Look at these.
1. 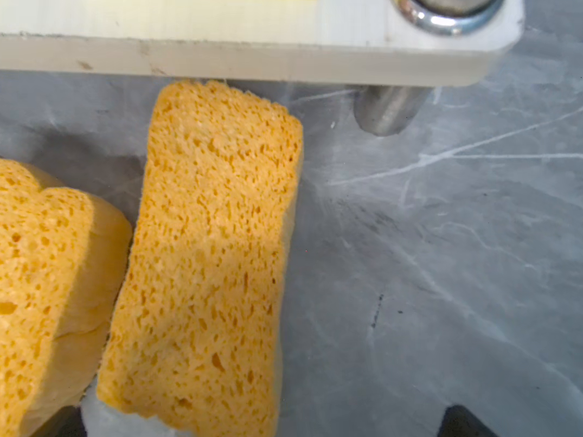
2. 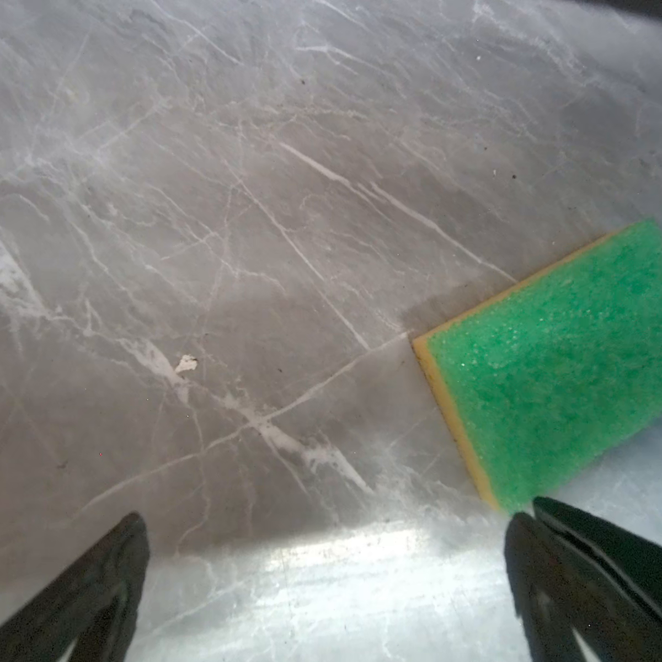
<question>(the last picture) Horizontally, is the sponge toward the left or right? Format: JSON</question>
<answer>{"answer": "right"}</answer>
